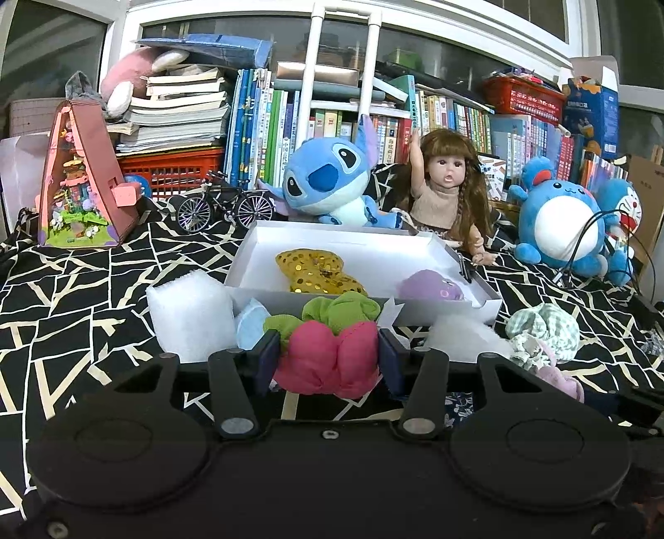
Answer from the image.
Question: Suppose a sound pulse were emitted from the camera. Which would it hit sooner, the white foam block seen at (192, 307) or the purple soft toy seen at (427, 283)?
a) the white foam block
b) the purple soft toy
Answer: a)

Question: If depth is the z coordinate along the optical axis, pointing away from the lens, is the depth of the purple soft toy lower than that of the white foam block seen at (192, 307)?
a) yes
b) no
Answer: b)

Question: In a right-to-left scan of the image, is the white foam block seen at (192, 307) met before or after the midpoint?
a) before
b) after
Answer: b)

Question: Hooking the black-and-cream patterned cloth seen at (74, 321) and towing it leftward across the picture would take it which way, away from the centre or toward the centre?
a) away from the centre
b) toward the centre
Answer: a)

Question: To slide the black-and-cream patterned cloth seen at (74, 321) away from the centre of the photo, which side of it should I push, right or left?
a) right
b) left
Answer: a)

